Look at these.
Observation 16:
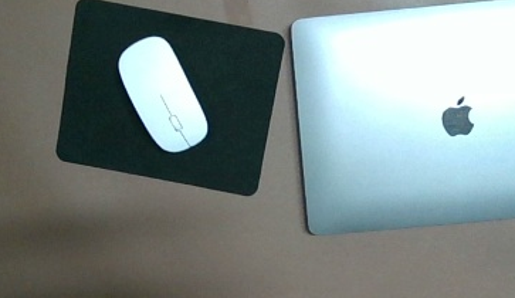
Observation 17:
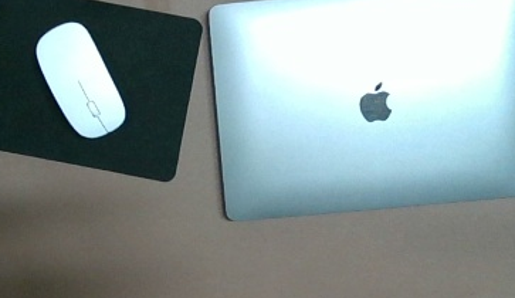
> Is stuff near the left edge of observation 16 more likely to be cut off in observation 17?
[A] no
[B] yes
B
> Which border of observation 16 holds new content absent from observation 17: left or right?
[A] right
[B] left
B
